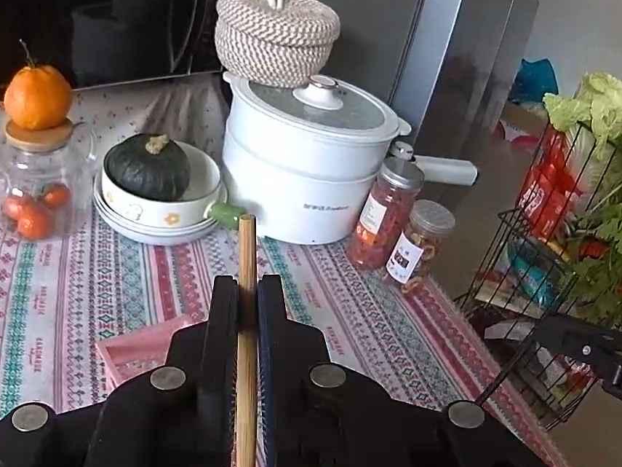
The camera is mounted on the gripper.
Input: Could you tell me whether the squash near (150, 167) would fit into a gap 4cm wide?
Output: no
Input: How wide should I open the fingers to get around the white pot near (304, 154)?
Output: 20.9cm
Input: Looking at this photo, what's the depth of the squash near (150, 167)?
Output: 52.0cm
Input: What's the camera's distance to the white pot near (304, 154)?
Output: 52.5cm
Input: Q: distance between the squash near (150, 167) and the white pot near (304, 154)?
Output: 18.2cm
